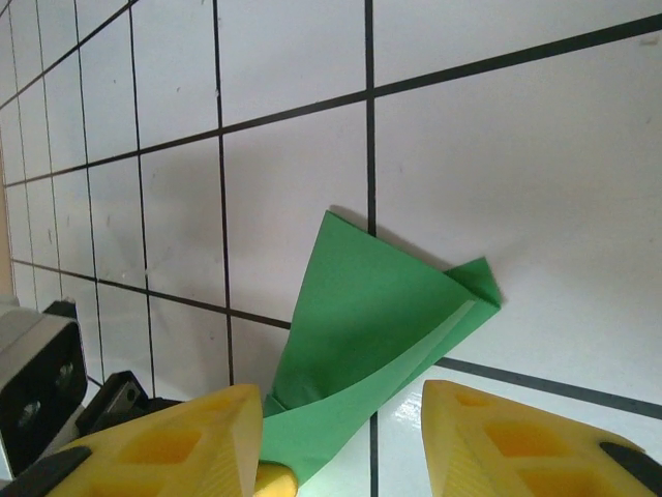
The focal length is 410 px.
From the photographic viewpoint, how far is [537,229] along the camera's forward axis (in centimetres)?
12.3

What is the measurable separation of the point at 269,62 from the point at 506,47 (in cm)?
11.1

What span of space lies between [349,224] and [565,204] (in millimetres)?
80

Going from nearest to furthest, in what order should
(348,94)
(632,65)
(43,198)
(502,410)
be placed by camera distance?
1. (502,410)
2. (632,65)
3. (348,94)
4. (43,198)

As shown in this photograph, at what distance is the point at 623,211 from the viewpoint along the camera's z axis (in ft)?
0.358

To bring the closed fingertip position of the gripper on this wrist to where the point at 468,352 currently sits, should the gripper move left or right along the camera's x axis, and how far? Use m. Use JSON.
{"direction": "right", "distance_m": 0.046}

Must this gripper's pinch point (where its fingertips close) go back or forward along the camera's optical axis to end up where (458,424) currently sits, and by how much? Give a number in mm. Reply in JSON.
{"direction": "back", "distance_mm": 24}

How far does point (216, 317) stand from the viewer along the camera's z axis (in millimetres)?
241

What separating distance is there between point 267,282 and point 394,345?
78mm

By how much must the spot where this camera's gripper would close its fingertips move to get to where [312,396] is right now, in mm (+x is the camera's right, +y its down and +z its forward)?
(-10, 32, 97)

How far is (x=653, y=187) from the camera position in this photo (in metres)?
0.105

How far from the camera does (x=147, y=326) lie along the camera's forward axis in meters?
0.303

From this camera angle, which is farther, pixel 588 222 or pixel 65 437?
pixel 65 437

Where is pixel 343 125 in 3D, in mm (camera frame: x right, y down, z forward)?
(5, -52, 168)

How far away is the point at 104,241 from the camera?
34.2cm

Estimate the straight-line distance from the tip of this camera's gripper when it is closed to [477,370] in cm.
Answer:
6.7

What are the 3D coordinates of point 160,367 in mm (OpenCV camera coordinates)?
(-123, 82, 294)

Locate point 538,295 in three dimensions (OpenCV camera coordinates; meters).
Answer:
(0.064, 0.013, 0.125)

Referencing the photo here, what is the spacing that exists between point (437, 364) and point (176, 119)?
0.209 meters

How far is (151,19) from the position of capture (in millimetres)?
261

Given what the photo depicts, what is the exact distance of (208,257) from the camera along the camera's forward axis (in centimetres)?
24.1

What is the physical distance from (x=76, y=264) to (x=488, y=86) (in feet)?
1.326

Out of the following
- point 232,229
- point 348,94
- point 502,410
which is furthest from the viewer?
point 232,229

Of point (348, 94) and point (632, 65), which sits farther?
point (348, 94)

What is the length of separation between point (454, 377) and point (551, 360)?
0.111 ft

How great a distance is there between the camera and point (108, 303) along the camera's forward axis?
1.143 ft

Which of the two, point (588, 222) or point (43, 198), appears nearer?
point (588, 222)
